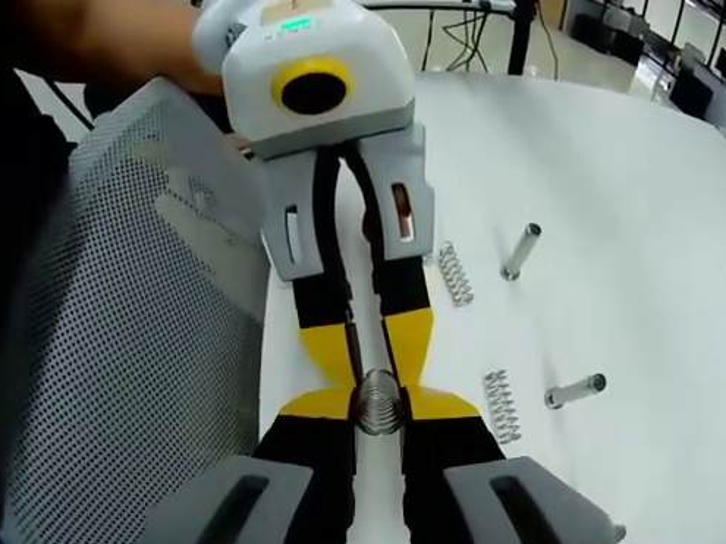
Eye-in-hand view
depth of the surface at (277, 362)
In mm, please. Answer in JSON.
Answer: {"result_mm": 218}
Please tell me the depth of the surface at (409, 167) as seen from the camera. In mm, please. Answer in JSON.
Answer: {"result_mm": 130}
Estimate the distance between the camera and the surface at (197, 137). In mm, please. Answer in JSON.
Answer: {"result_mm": 224}
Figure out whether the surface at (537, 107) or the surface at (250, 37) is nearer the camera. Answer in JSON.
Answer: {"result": "surface at (250, 37)"}
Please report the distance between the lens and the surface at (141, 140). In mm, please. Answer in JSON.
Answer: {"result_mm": 172}
